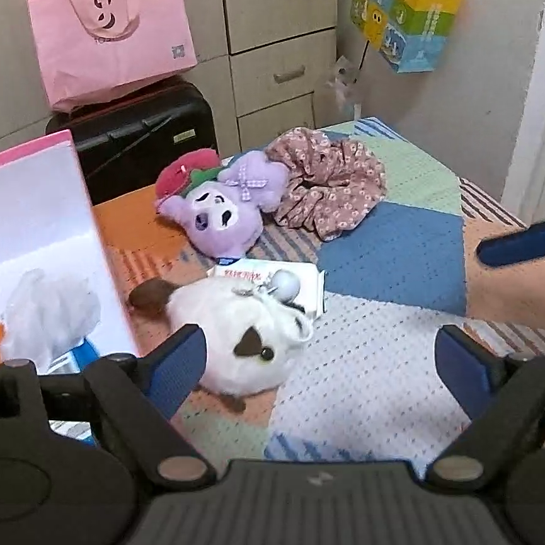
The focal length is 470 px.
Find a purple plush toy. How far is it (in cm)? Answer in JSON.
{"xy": [218, 216], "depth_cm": 37.2}
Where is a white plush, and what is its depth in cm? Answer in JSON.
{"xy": [225, 307], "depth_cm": 26.5}
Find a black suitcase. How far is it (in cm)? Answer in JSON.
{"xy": [128, 139], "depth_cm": 83.5}
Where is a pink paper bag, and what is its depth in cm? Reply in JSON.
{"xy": [110, 31], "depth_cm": 79.0}
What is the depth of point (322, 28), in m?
1.233
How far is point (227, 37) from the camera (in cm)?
107.8
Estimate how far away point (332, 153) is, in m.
0.404
